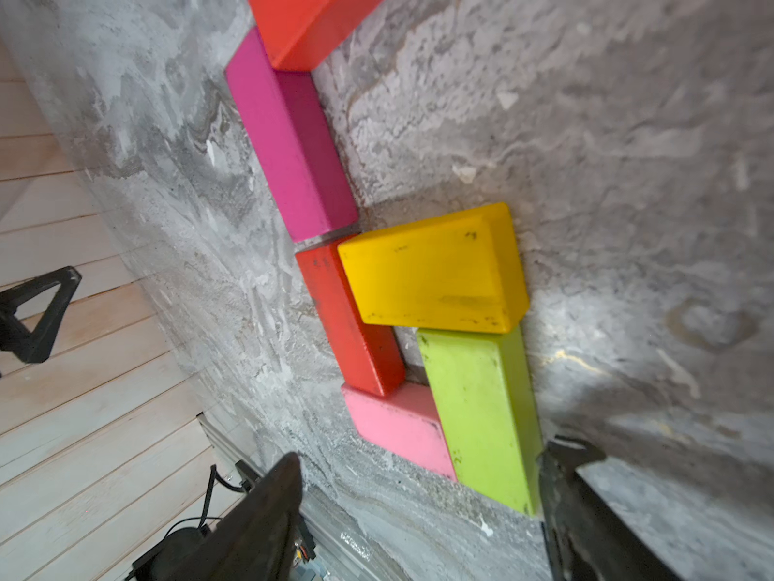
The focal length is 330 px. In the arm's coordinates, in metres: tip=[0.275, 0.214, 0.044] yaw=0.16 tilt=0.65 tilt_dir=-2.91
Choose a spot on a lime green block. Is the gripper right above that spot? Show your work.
Lime green block: at (479, 412)
Spot straight below the gripper: (463, 422)
Gap right in the image ≈ 0.005 m
Gap up in the image ≈ 0.008 m
Image right, in the arm's axes = (cos(yaw), sin(yaw)) = (cos(0.16), sin(0.16)) = (0.987, 0.159)
Image up, in the arm's axes = (-sin(yaw), cos(yaw)) = (-0.159, 0.987)
Move = gap right · image right + gap up · image up = 0.005 · (0.987, 0.159) + 0.008 · (-0.159, 0.987) = (0.004, 0.009) m
Goal = tip + move = (0.275, 0.214) + (0.004, 0.009) = (0.279, 0.223) m
Length of the move = √(0.004² + 0.009²) = 0.010 m
Lined up (within 0.02 m)? 0.010 < 0.02, so yes
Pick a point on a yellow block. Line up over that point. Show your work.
Yellow block: at (435, 272)
Spot straight below the gripper: (463, 422)
Gap right in the image ≈ -0.011 m
Gap up in the image ≈ 0.049 m
Image right, in the arm's axes = (cos(yaw), sin(yaw)) = (cos(0.16), sin(0.16)) = (0.987, 0.159)
Image up, in the arm's axes = (-sin(yaw), cos(yaw)) = (-0.159, 0.987)
Move = gap right · image right + gap up · image up = -0.011 · (0.987, 0.159) + 0.049 · (-0.159, 0.987) = (-0.019, 0.047) m
Goal = tip + move = (0.275, 0.214) + (-0.019, 0.047) = (0.256, 0.261) m
Length of the move = √((-0.019)² + 0.047²) = 0.051 m
Lined up to begin with (within 0.02 m)? 0.051 ≥ 0.02, so no
